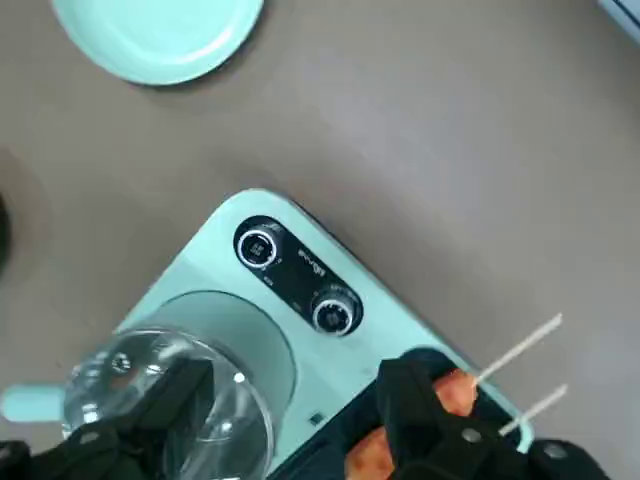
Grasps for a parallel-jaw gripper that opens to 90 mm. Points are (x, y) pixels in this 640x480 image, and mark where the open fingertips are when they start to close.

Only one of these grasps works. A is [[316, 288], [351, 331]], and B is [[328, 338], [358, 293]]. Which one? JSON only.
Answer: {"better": "A", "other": "blocked"}

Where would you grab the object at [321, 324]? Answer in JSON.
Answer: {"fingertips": [[320, 285], [344, 336]]}

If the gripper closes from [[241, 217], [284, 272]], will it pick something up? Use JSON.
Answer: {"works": true}

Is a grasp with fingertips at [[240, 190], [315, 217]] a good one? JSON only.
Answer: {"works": false, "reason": "misses"}

